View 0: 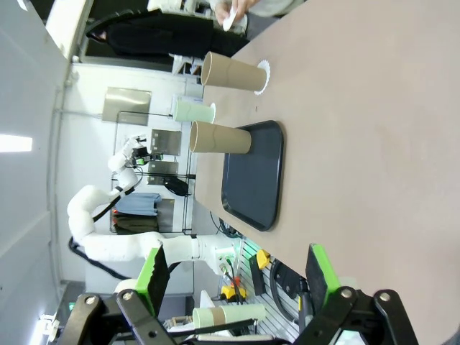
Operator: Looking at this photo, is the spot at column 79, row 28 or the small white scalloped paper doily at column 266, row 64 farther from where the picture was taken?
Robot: The spot at column 79, row 28
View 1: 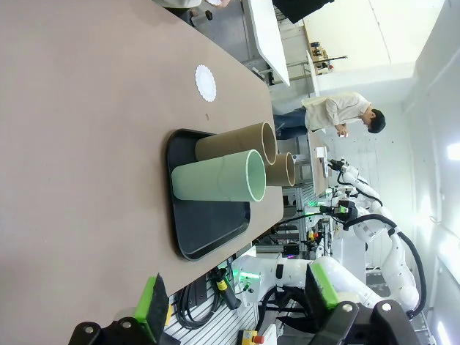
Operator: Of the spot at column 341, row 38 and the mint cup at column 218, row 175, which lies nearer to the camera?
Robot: The mint cup at column 218, row 175
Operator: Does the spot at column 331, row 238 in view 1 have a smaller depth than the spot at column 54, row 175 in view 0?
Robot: Yes
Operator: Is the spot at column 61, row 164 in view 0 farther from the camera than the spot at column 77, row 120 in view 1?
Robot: Yes
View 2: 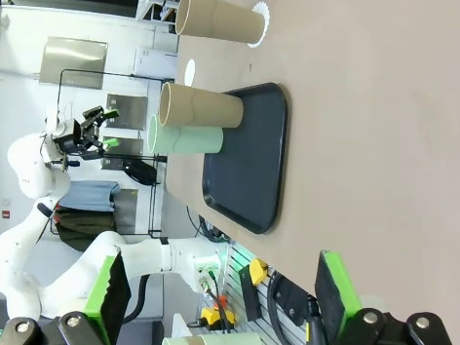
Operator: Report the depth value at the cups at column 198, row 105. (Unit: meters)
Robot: About 0.66 meters
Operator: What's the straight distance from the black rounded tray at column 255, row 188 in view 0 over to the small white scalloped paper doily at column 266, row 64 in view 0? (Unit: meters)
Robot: About 0.33 meters
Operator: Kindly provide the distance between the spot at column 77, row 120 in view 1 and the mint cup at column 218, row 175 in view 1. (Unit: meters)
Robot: About 0.23 meters
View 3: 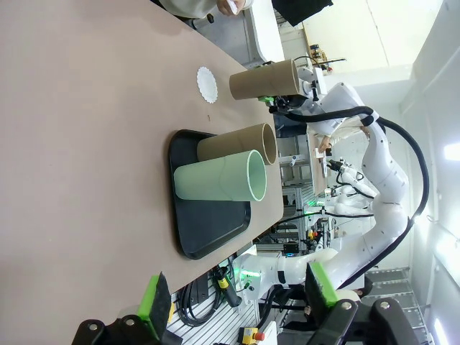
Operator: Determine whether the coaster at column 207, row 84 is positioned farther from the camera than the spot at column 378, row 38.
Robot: No
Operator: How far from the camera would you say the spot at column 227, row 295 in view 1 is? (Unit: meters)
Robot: About 0.84 meters
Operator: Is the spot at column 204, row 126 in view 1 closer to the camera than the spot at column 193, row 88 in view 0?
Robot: Yes
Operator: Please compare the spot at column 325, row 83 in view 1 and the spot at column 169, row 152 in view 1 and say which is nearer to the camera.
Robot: The spot at column 169, row 152 in view 1
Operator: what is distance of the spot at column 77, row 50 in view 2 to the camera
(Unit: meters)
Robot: About 3.94 meters
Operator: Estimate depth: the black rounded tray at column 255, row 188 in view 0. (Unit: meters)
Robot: About 0.68 meters
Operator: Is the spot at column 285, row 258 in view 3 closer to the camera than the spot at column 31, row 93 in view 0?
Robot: Yes
